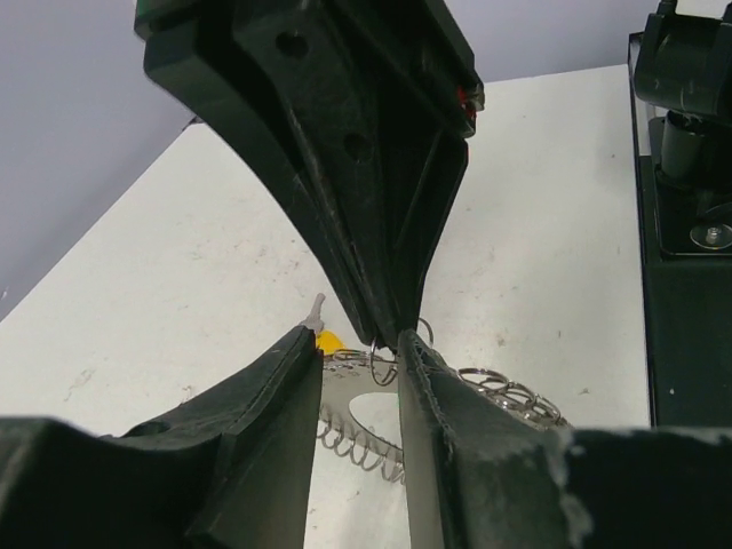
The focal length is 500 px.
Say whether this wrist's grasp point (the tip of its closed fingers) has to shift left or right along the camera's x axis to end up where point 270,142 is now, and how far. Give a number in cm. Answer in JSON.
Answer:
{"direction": "left", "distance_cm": 2.5}

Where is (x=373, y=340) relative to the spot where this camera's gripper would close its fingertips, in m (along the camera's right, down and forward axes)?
(0.006, 0.005, 0.033)

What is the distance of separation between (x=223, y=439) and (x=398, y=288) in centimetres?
10.5

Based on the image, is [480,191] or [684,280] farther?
[480,191]

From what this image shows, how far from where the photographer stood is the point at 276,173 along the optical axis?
0.154 meters

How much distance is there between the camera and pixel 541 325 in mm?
374

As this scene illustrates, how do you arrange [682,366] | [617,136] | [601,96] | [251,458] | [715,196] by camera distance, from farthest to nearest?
[601,96] → [617,136] → [715,196] → [682,366] → [251,458]

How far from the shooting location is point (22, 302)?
2.058 feet

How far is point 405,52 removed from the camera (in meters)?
0.135

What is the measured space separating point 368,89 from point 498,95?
1.886ft

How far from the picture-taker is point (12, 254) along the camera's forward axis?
0.662 m

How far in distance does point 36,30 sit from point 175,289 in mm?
440

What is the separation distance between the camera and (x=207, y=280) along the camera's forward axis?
54.3 cm

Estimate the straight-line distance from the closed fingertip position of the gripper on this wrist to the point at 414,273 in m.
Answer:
0.038

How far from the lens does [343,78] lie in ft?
0.393

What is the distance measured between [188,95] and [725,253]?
1.285ft

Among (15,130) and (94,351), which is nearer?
(94,351)

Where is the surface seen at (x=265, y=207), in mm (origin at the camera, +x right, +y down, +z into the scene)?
(-123, -83, 616)

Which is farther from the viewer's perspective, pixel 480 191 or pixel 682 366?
pixel 480 191

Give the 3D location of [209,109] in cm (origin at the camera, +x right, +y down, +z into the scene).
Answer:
(-4.3, -4.6, 13.8)

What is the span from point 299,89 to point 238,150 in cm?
3.5

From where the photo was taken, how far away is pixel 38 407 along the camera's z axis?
1.573ft

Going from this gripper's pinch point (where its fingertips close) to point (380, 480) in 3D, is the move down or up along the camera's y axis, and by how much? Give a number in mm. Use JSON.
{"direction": "down", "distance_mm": 118}

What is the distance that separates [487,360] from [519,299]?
6.4 centimetres

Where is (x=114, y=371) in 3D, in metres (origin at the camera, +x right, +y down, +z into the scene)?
(-0.246, 0.095, 0.484)

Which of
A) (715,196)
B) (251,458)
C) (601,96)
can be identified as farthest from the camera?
(601,96)

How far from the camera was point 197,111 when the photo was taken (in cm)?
14.0
